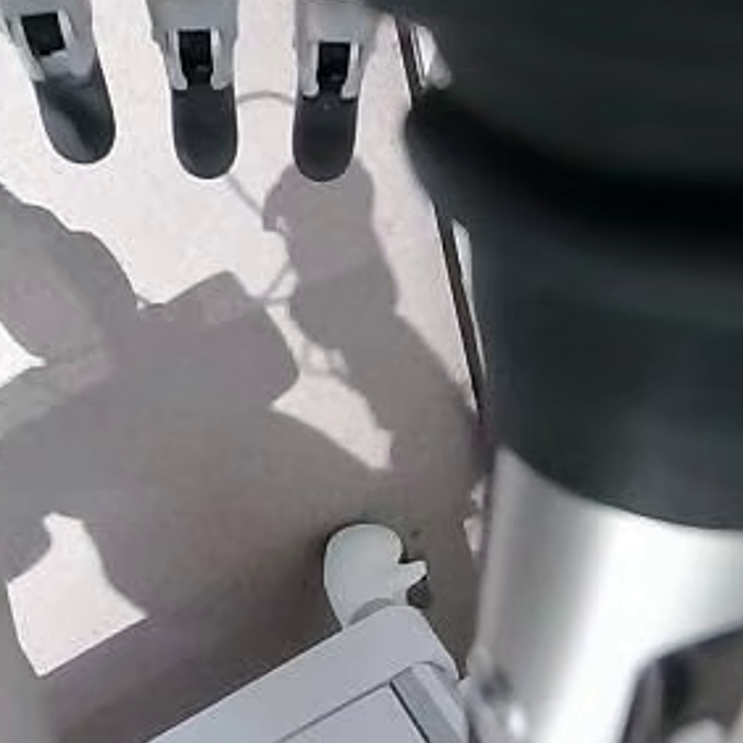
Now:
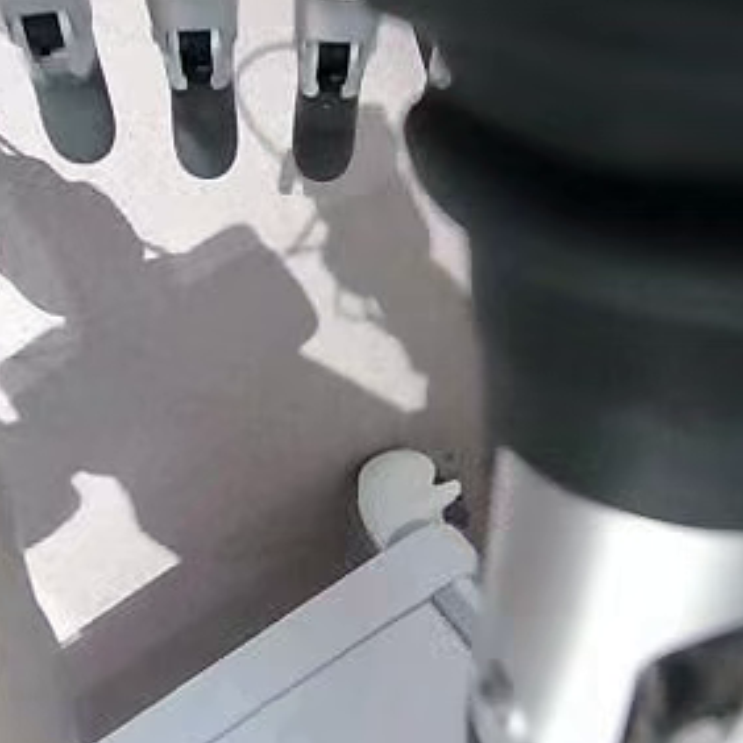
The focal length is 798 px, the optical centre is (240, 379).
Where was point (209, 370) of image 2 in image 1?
[189, 429]
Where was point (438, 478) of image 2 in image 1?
[404, 557]
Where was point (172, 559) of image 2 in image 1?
[134, 615]
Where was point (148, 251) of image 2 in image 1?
[137, 302]
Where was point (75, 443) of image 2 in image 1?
[48, 489]
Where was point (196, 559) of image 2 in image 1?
[158, 616]
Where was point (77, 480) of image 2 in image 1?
[47, 528]
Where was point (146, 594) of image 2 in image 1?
[104, 647]
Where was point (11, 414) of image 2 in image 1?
out of view
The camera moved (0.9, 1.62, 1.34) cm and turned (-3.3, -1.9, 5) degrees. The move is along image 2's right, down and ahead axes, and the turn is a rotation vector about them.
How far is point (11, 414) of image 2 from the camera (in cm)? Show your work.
In image 1: out of view, so can't triangulate
Depth: about 75.1 cm
